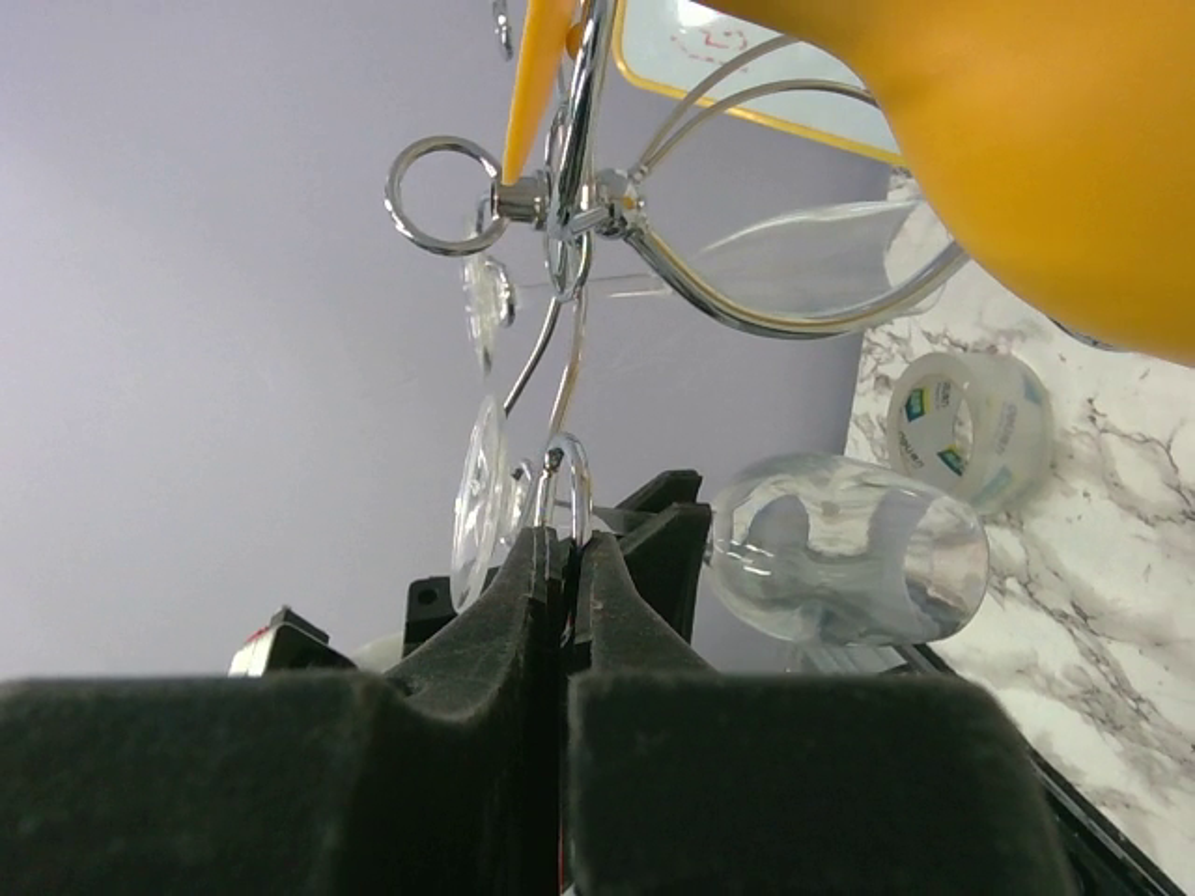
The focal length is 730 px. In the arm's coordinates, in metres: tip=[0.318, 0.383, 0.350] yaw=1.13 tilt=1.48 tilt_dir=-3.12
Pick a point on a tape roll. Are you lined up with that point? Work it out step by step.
Tape roll: pixel (968, 415)
Going straight down, the gripper lands: right of the picture
Gap right in the picture ≈ -0.237 m
Gap up in the picture ≈ 0.111 m
Picture right, in the arm's axes = (cos(yaw), sin(yaw)) = (cos(1.13), sin(1.13)) = (0.427, 0.904)
Picture up, in the arm's axes = (-sin(yaw), cos(yaw)) = (-0.904, 0.427)
Move = gap right · picture right + gap up · picture up = -0.237 · (0.427, 0.904) + 0.111 · (-0.904, 0.427) = (-0.202, -0.167) m
Target = tip + move = (0.318, 0.383) + (-0.202, -0.167) = (0.116, 0.216) m
Distance to move = √((-0.202)² + (-0.167)²) = 0.262 m
Lined up (within 0.02 m)? 0.262 ≥ 0.02, so no
